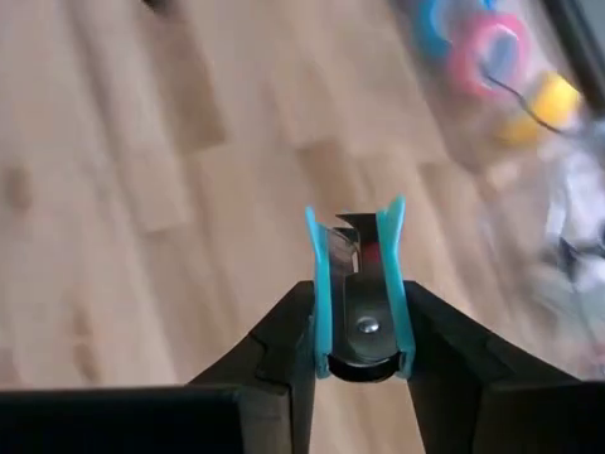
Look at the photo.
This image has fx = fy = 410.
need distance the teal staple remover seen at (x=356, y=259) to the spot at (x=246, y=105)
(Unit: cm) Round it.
I'd say 24 centimetres.

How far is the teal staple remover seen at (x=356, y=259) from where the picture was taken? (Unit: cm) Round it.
The teal staple remover seen at (x=356, y=259) sits about 11 centimetres away.

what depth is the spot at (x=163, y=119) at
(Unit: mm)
Estimated at 316 millimetres.

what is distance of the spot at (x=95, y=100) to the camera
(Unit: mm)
That's 312 millimetres.

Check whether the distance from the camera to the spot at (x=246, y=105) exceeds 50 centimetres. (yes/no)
No.

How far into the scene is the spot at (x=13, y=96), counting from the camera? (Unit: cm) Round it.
31 centimetres from the camera.

